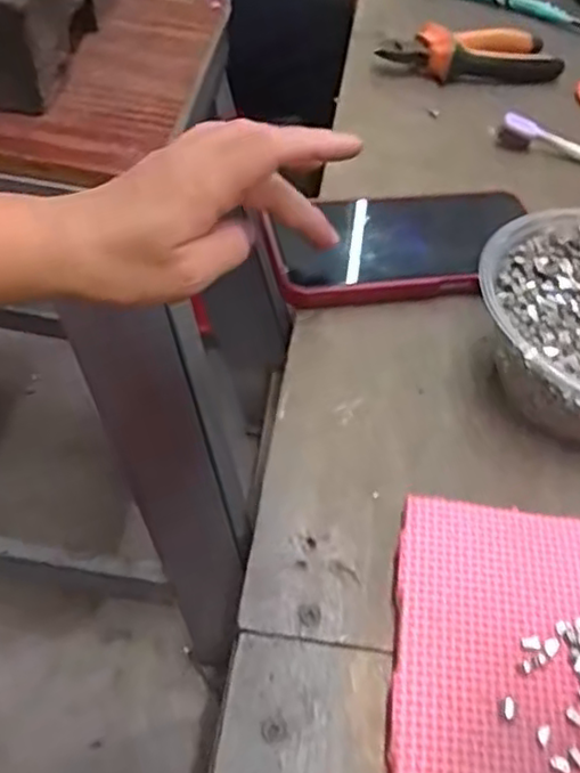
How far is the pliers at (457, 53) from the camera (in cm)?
59.9
